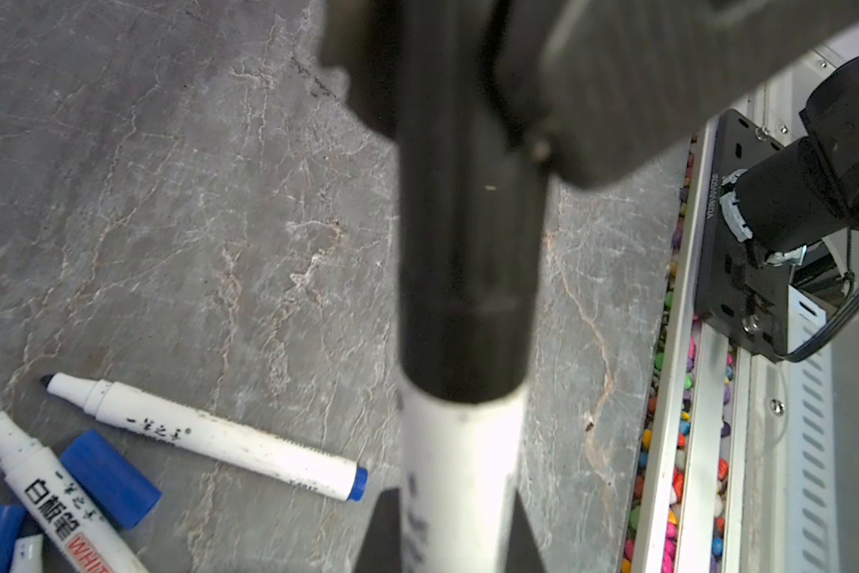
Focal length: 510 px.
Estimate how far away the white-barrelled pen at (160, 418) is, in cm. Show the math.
Actual size ~ 12.6 cm
Edge pixels: (41, 379), (364, 486)
Size in the image = sqrt((364 - 41)**2 + (486 - 379)**2) = 340 px
Depth = focal length * actual size / size in the image = 510 * 12.6 / 340 = 18.9 cm
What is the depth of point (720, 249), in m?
0.352
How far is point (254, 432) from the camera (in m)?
0.200
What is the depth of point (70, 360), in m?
0.197
